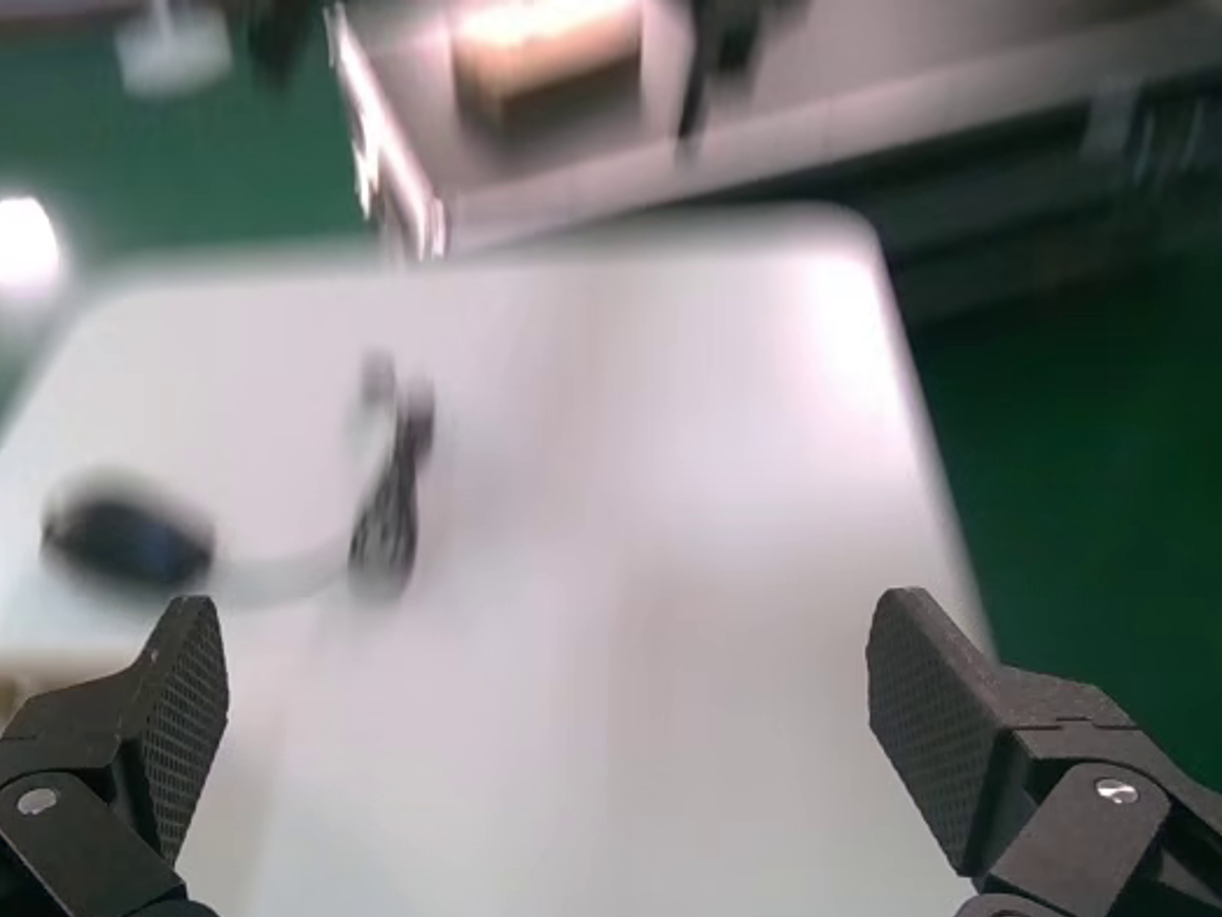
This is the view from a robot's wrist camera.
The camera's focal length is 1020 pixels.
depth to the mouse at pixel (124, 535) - 55.7 cm
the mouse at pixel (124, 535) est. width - 5.2 cm
